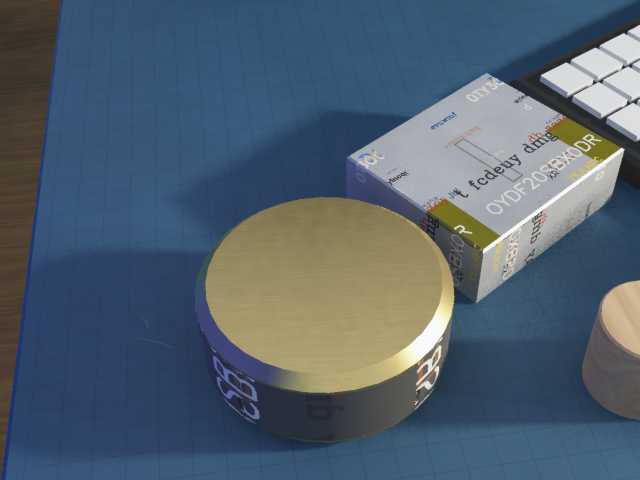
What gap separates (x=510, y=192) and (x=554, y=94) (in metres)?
0.085

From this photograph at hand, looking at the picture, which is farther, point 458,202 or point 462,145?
point 462,145

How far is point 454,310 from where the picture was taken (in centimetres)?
33.0

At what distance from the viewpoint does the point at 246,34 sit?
1.513 ft

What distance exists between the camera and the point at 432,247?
304 mm

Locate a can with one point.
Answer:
[325, 318]

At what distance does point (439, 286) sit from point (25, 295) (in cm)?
15.8

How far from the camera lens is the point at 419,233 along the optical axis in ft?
1.012

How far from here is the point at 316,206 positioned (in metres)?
0.319

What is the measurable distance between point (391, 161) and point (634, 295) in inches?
4.08

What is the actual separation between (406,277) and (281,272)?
0.134 feet

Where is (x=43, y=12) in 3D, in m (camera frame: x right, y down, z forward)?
(-0.498, -0.410, 1.636)

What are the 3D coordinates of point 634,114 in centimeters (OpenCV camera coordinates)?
(13.1, -5.2, 38.0)

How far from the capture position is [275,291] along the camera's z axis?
11.49 inches

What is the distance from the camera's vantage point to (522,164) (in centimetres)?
34.3

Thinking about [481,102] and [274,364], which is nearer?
[274,364]

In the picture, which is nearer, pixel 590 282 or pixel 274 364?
pixel 274 364

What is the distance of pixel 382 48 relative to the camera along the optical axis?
17.68 inches
